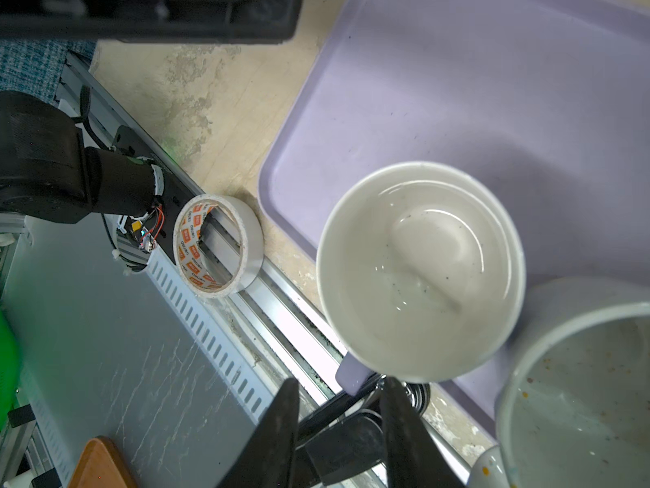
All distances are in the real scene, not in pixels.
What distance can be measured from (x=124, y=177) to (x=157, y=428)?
0.890ft

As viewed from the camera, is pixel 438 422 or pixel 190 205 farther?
pixel 190 205

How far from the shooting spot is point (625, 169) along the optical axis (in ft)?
0.457

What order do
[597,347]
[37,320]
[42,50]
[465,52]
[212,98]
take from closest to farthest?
[597,347] < [465,52] < [212,98] < [42,50] < [37,320]

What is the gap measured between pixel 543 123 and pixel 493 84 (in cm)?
3.8

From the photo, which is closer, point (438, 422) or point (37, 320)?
point (438, 422)

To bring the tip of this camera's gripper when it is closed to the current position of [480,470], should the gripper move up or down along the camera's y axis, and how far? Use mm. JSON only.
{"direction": "down", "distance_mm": 58}

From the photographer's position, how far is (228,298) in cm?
29.1

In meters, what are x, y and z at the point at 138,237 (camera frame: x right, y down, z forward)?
(-0.220, -0.007, 0.340)

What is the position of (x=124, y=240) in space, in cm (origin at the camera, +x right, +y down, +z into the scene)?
(-24.1, -0.4, 34.7)

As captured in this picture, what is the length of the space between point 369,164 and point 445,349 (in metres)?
0.139

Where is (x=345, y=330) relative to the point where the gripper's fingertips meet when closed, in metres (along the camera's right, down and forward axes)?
(0.005, -0.011, 0.034)

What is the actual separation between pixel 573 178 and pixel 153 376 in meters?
0.440

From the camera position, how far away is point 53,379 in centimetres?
46.9

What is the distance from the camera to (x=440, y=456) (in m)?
0.062

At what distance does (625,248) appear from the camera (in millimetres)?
139

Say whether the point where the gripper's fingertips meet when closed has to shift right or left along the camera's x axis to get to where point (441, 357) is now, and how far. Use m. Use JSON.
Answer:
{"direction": "right", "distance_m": 0.045}

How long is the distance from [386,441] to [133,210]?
331 mm

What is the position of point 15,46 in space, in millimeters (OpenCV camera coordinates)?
(-451, -270, 426)

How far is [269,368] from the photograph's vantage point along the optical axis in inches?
10.33

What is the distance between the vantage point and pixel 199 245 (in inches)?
12.20

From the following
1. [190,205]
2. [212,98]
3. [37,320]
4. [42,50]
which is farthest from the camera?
[37,320]

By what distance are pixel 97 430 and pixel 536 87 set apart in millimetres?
604

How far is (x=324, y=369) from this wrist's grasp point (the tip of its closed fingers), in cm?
14.9

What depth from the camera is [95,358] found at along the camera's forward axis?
1.342ft

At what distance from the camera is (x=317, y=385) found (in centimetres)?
23.9
